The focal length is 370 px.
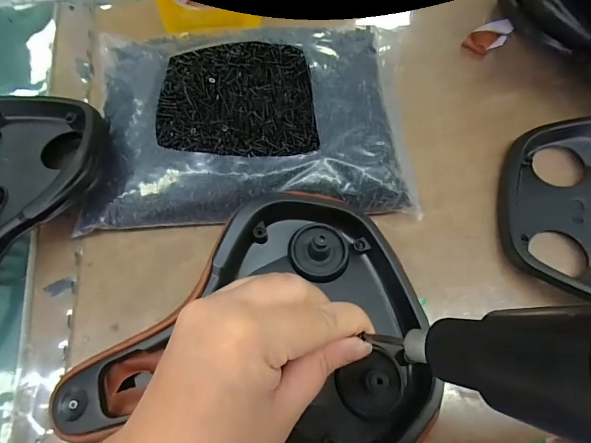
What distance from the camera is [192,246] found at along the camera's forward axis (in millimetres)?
319

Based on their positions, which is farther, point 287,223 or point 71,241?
point 71,241

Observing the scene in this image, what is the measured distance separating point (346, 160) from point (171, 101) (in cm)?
16.2

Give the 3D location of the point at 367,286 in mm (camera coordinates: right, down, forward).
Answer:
(52, 47, 276)

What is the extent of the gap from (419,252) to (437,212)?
0.04m

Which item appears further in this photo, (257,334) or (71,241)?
(71,241)

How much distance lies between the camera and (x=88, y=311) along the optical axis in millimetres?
293

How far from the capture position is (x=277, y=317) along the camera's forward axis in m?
0.15

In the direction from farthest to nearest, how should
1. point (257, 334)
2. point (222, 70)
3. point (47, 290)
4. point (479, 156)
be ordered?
1. point (479, 156)
2. point (222, 70)
3. point (47, 290)
4. point (257, 334)

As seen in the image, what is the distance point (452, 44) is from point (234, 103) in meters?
0.25

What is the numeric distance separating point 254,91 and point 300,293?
219mm

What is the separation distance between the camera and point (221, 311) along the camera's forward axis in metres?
0.15

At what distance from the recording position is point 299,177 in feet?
1.00

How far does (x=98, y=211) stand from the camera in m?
0.30

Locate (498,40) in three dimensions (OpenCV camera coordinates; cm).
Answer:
(21.6, -19.3, 41.2)

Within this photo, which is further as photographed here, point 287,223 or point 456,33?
point 456,33

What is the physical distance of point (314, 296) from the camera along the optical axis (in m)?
0.18

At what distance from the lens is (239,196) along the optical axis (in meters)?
0.30

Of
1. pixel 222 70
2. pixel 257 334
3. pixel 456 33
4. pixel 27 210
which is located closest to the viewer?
pixel 257 334

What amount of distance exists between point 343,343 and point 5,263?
28.4cm

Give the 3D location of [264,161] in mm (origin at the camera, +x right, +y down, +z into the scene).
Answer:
(-26, -50, 305)

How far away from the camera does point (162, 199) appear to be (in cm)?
29.9

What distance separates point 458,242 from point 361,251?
0.10m
